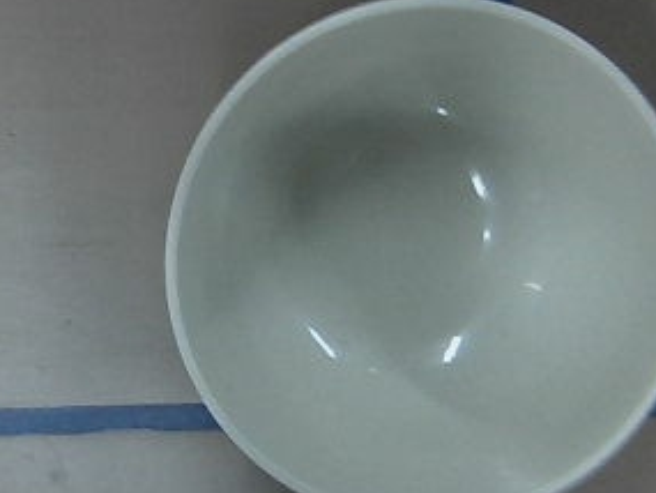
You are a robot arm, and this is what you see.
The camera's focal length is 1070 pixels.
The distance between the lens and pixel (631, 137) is 32 cm.
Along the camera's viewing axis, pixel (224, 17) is 35 cm out.
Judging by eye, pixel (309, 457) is 33 cm from the camera.
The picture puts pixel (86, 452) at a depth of 37 cm.
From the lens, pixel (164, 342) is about 37 cm away.
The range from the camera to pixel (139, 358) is 37 cm.
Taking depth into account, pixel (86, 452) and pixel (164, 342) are 5 cm apart.
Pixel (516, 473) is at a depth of 33 cm.
